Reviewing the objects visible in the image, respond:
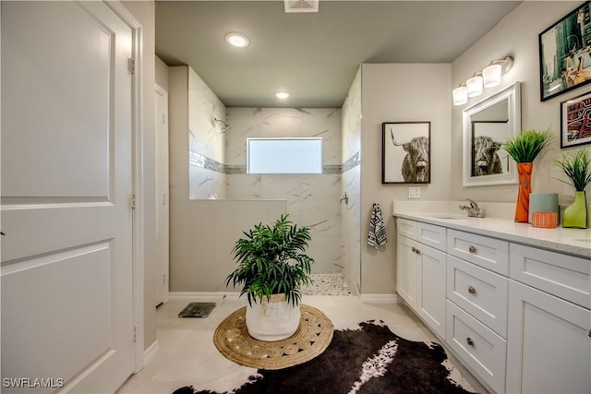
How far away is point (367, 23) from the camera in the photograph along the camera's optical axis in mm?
1741

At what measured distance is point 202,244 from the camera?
2.38m

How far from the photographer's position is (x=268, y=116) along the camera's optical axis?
3480mm

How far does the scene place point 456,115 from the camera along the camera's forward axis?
2.22 metres

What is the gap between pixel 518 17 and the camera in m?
1.61

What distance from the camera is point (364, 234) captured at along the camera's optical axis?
233cm

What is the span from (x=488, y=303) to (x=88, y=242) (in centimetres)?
203

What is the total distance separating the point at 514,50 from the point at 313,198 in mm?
2550

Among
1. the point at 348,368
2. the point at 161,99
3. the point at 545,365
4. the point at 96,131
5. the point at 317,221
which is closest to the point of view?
the point at 545,365

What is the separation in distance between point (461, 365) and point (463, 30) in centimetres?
255

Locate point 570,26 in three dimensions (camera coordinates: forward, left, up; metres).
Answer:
(1.29, -1.62, 1.01)

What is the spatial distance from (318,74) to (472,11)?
1357mm

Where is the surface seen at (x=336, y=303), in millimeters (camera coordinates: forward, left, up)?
(2305, -432, -1116)

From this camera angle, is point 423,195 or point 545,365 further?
point 423,195

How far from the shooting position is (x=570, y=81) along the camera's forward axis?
1.29 m

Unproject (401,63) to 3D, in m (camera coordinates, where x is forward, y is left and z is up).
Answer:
(2.29, -1.11, 1.40)

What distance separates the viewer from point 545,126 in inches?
57.1

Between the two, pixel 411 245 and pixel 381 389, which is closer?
pixel 381 389

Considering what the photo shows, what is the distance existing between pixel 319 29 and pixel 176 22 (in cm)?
113

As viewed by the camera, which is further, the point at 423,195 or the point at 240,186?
the point at 240,186

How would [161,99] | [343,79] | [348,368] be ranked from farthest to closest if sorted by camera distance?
[343,79] → [161,99] → [348,368]

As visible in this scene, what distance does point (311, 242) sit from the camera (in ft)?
11.3

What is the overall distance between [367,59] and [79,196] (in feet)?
8.32
